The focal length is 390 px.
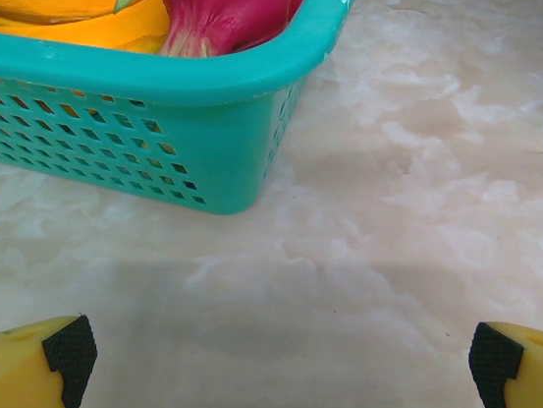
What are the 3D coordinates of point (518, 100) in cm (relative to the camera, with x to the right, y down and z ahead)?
(15.4, -6.4, 23.4)

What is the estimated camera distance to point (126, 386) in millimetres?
147

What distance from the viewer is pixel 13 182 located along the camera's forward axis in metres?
0.214

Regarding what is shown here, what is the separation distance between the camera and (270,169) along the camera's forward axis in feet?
0.688

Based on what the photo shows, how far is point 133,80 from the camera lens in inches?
3.47

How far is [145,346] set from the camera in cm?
15.5

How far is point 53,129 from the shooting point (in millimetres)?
155

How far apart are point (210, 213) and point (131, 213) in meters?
0.041

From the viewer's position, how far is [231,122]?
0.118 metres

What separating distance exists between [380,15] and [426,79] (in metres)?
0.089

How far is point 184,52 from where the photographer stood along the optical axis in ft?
0.609

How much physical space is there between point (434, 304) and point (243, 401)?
86mm

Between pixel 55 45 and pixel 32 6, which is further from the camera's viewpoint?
pixel 32 6

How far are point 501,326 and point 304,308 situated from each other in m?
0.086

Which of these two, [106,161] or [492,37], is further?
[492,37]

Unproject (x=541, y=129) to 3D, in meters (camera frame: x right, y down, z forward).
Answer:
(0.157, -0.043, 0.218)

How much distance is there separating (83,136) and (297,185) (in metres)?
0.102

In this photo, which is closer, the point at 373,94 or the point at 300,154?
the point at 300,154

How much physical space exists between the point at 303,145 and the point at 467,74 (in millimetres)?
129

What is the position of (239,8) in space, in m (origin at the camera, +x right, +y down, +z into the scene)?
(-0.016, -0.096, 0.187)

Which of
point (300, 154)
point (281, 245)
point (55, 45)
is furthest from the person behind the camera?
point (300, 154)

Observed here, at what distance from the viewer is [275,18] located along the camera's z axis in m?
0.195

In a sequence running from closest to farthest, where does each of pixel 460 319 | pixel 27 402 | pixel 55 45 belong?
pixel 27 402
pixel 55 45
pixel 460 319
